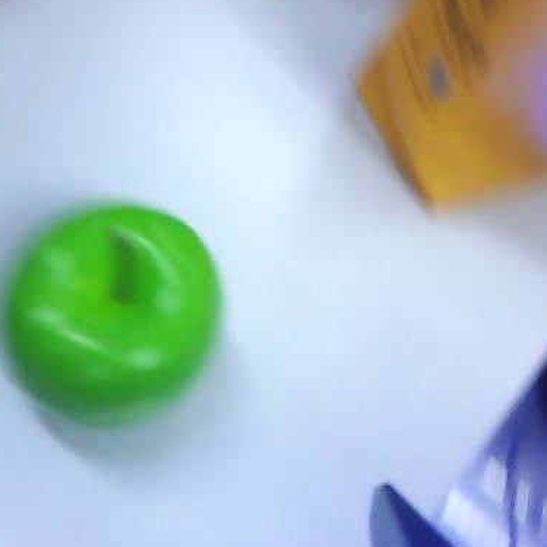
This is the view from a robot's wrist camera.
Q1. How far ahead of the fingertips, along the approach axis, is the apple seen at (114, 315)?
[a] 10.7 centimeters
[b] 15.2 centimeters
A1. [a] 10.7 centimeters

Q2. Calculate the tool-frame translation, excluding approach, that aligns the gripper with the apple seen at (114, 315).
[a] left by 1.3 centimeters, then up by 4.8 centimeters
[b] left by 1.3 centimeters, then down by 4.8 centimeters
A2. [b] left by 1.3 centimeters, then down by 4.8 centimeters

